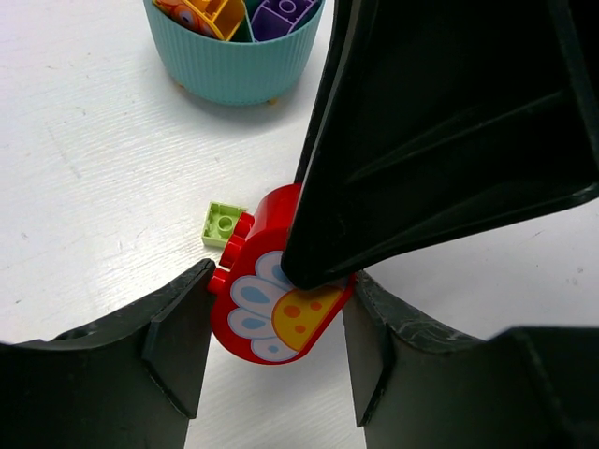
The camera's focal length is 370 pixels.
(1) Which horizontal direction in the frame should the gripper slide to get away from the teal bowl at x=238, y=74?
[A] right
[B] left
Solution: [A] right
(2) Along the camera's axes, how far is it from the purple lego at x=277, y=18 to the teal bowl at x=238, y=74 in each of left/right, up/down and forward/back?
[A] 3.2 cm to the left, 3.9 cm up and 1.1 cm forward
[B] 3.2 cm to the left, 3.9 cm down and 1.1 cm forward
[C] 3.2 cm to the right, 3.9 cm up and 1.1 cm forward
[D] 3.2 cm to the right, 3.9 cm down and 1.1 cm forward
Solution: [B] 3.2 cm to the left, 3.9 cm down and 1.1 cm forward
